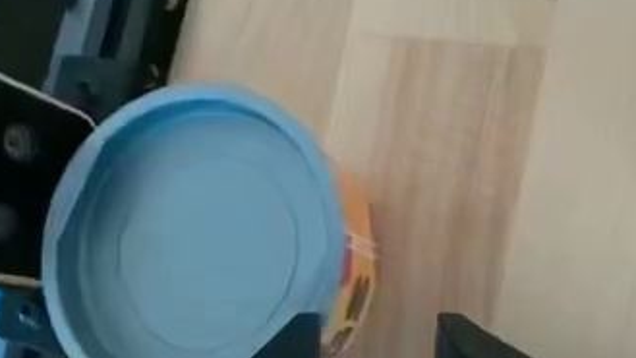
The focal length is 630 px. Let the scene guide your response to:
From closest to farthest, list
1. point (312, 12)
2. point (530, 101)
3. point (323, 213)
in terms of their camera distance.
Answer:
point (323, 213) → point (530, 101) → point (312, 12)

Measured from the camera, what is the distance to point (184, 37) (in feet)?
0.580

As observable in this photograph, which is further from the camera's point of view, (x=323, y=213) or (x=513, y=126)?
(x=513, y=126)

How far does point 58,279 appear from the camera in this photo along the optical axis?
0.406 feet

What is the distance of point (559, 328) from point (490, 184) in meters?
0.034

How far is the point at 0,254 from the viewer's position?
0.138 metres

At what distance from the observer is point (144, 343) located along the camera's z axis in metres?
0.123

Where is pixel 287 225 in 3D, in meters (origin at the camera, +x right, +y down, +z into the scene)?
(-0.006, 0.009, 0.119)

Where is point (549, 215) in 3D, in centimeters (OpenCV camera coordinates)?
(4.9, 0.8, 13.1)

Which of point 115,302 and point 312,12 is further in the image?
point 312,12

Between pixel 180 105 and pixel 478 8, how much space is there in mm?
72

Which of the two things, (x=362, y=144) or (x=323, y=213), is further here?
(x=362, y=144)

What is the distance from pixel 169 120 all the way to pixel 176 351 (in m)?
0.046

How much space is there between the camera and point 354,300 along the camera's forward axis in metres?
0.127

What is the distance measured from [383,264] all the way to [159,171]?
0.175 feet

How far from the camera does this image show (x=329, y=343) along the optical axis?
4.78 inches

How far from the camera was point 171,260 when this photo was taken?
12.5cm

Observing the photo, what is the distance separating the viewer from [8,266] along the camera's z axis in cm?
14.0

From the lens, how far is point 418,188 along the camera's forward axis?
14.3 centimetres

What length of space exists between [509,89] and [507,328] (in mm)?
52

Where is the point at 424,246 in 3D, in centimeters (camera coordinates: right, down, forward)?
(2.4, 1.5, 13.9)

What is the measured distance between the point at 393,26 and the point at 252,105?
51 mm

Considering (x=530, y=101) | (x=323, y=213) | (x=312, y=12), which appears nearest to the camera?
(x=323, y=213)
